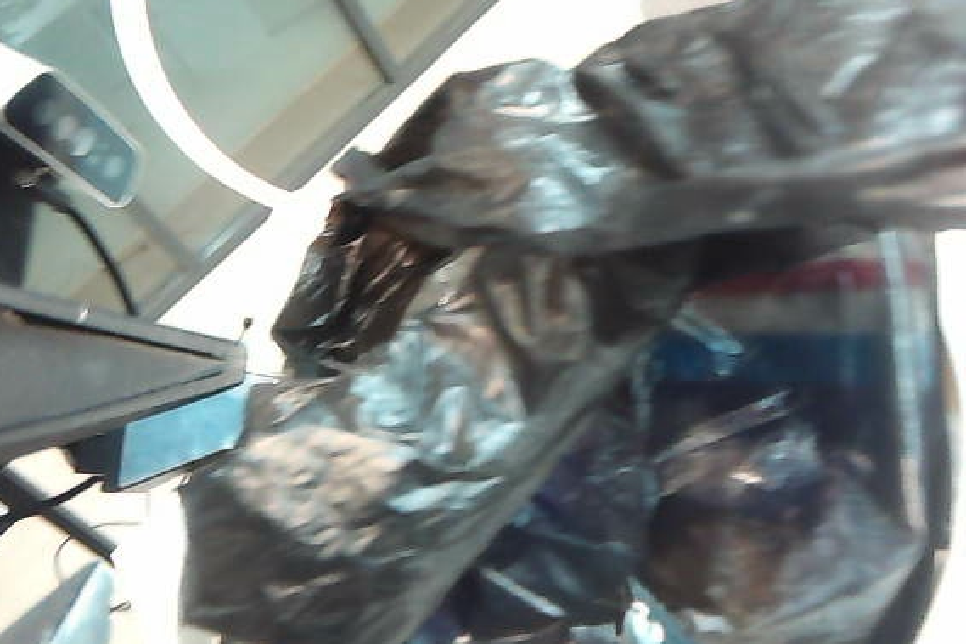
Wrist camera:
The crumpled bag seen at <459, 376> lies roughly 1.5 inches from the fingertips.
